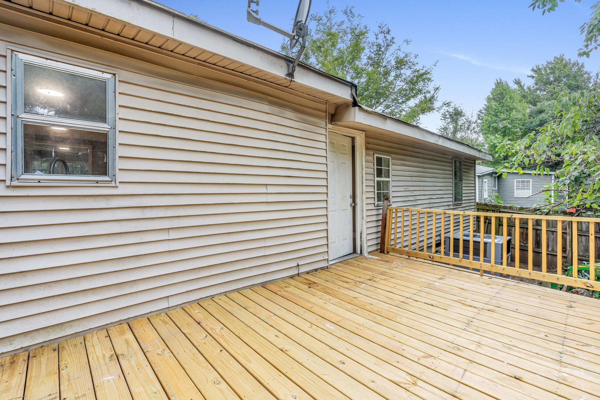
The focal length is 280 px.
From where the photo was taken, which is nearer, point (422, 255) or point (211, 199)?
point (211, 199)

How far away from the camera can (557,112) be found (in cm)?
410

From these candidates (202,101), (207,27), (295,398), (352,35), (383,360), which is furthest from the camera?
(352,35)

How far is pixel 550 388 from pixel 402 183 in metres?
4.51

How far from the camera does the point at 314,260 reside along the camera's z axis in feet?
12.8

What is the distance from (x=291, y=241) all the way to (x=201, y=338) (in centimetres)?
171

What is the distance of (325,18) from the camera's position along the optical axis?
15508 mm

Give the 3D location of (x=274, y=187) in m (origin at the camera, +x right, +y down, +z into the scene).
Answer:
(-0.31, -0.16, 3.41)

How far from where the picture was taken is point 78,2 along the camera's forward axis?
1.78 m

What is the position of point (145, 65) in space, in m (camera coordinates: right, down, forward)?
(-1.34, -1.16, 2.42)

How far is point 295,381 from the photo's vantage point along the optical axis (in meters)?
1.64

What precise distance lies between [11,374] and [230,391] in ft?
4.49

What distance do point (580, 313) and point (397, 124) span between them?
10.6 feet

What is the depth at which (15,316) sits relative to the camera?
191 cm

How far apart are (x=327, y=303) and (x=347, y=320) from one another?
15.3 inches

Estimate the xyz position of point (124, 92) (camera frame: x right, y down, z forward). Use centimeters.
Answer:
(-145, -89, 231)

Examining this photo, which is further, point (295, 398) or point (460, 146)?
point (460, 146)

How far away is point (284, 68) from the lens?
9.67ft

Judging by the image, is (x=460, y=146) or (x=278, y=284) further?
(x=460, y=146)

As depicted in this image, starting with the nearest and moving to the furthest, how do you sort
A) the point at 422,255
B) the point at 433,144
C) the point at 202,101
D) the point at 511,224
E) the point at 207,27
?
the point at 207,27, the point at 202,101, the point at 422,255, the point at 433,144, the point at 511,224

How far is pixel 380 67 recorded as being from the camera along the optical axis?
634 inches

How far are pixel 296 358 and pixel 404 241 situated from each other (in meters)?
4.29

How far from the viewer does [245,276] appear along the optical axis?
316 cm
